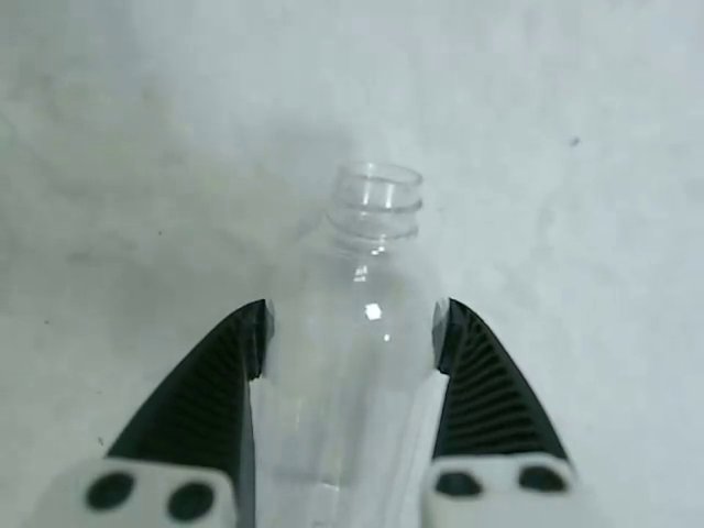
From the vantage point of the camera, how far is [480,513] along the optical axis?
72 mm

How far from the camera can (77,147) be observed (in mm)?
146

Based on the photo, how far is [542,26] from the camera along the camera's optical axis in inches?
5.44

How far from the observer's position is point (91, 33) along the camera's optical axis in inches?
5.33

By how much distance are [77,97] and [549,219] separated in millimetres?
143

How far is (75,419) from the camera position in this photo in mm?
169

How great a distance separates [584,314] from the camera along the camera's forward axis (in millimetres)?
162

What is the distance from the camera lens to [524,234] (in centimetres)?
15.5

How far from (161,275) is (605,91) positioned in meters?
0.144

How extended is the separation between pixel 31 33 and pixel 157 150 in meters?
0.044

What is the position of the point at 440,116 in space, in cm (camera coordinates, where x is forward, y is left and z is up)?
(14.4, -2.3, 4.3)

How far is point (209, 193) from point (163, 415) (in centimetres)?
7.7

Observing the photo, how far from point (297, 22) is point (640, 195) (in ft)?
0.372

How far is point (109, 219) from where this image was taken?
151 mm

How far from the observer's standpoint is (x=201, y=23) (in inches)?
5.38

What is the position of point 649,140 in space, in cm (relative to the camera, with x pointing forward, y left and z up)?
(14.8, -8.5, 3.7)

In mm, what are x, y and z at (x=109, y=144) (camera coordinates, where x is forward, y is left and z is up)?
(146, 74, 35)
